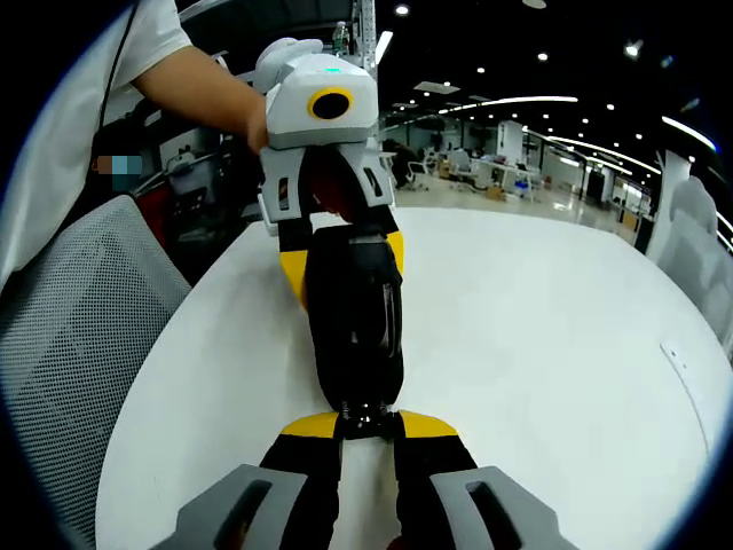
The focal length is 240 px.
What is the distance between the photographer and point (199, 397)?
13.8cm

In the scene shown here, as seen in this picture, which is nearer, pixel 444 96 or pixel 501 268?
pixel 501 268

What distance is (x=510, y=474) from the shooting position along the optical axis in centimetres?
9.2

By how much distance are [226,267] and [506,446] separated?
0.38m

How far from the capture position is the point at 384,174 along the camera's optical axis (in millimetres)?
183

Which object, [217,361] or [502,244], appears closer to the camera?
[217,361]

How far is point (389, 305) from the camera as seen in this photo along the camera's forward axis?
12.2 cm

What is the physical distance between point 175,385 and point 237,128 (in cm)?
27.3

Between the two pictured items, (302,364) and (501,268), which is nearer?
(302,364)

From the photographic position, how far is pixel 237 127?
0.668 feet

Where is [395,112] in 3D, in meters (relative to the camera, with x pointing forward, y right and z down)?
(4.618, 0.622, -4.221)

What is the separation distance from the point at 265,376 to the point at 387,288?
0.378ft

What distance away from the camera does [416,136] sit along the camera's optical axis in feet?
16.03

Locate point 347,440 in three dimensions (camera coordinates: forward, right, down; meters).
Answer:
(0.122, -0.013, 0.087)

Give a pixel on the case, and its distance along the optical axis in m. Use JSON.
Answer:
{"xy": [354, 315], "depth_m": 0.122}

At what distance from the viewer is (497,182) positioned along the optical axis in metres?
3.78

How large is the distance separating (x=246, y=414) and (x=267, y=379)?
32 millimetres

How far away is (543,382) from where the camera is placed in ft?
0.47
